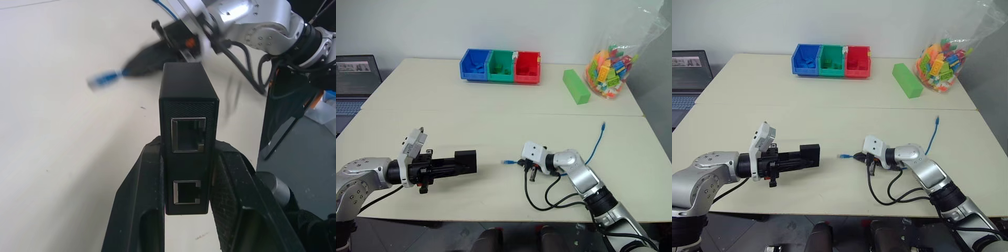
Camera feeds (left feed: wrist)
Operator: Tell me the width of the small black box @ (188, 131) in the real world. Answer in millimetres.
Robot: 19 mm.
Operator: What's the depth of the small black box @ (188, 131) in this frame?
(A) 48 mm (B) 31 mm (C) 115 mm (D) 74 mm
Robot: (D) 74 mm
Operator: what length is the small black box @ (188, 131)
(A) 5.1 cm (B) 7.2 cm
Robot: (B) 7.2 cm
